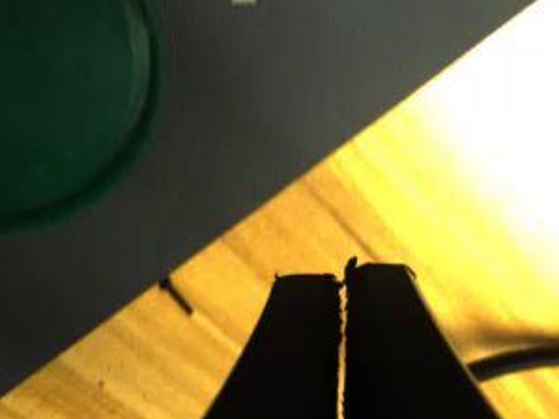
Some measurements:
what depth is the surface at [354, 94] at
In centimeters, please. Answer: 23.5
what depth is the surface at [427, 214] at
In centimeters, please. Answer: 25.3
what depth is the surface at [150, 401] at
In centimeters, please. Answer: 27.0
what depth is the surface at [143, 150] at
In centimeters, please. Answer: 23.4
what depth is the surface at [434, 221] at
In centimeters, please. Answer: 25.4
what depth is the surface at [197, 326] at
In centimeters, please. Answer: 26.1
